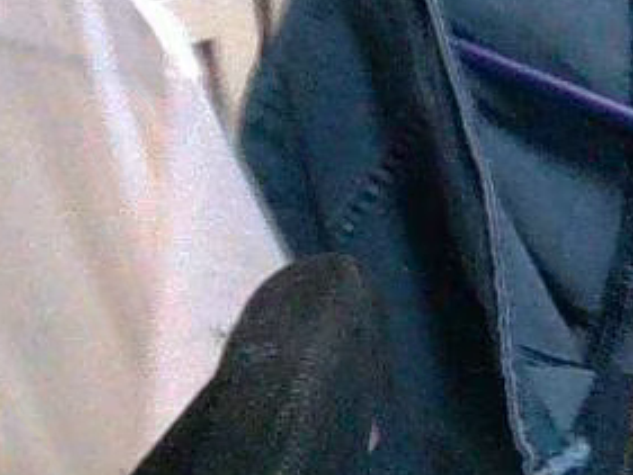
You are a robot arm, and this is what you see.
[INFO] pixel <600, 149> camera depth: 241 millimeters
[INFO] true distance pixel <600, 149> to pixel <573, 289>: 40 millimeters
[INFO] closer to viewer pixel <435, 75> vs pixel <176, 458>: pixel <176, 458>
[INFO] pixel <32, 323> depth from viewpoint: 518 millimeters
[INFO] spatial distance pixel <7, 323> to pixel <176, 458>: 482 millimeters
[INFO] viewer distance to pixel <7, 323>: 525 millimeters
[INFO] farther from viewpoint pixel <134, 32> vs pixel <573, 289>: pixel <134, 32>
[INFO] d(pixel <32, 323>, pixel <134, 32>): 219 millimeters
